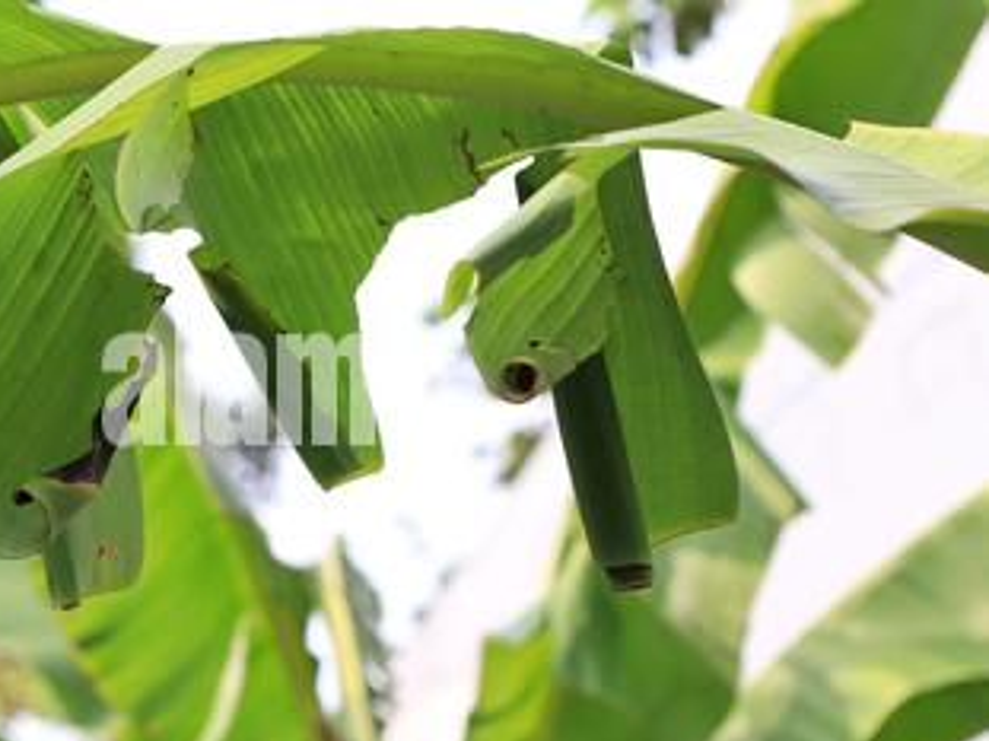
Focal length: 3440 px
> Check whether the width of the rolled banana leaf tube seen at column 602, row 475 is under 0.06 metres.
yes
